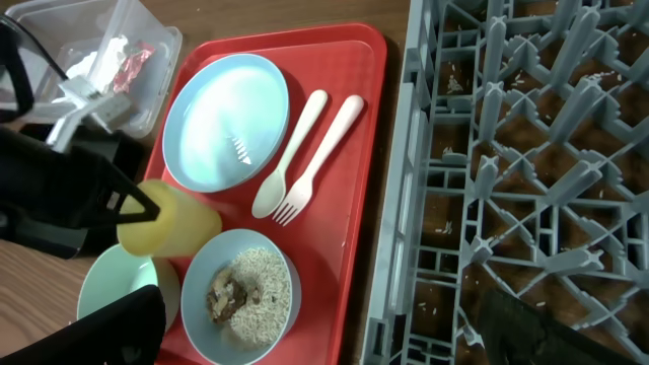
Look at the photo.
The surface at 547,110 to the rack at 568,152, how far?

The distance is about 1.7 in.

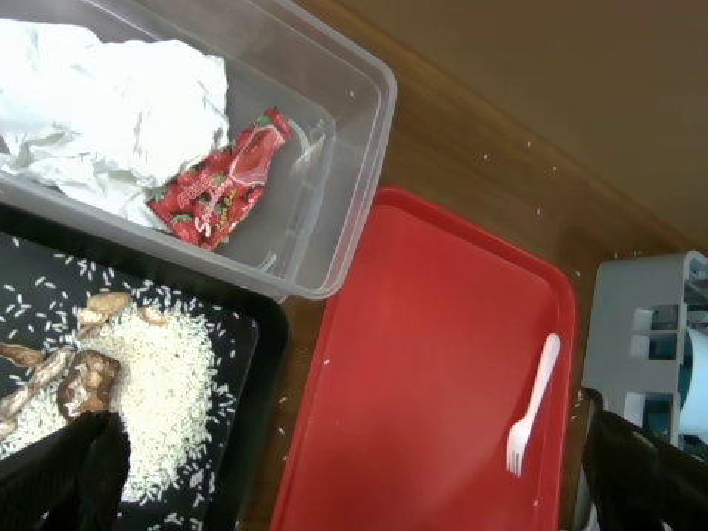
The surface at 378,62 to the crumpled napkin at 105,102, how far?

The distance is about 7.5 in.

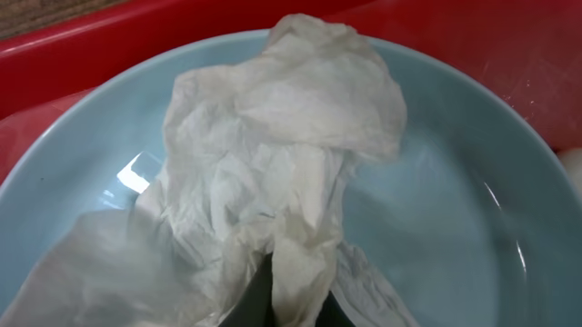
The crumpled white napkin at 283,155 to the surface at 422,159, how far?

The distance is about 1.9 in.

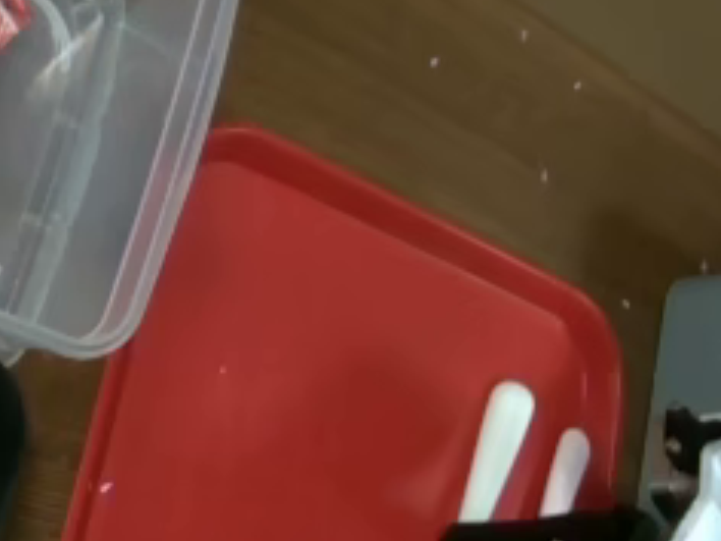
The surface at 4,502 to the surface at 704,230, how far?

The distance is about 19.1 in.

